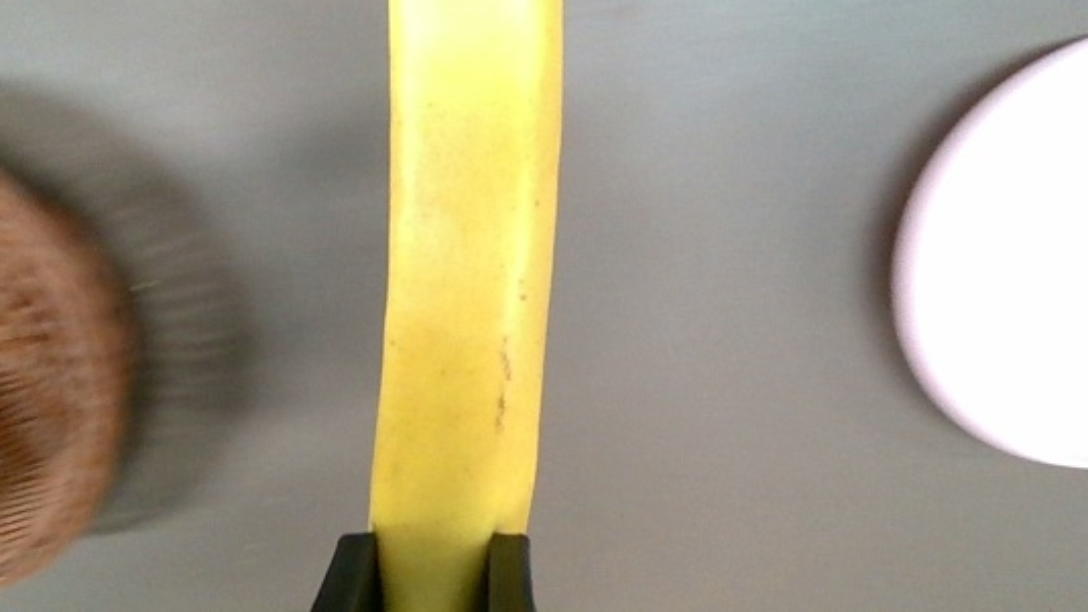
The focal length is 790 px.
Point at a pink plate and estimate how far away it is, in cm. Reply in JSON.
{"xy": [1048, 287], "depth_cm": 35.5}
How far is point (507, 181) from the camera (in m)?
0.149
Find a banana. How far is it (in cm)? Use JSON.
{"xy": [464, 206], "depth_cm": 15.0}
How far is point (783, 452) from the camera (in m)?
0.399
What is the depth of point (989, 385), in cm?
36.3
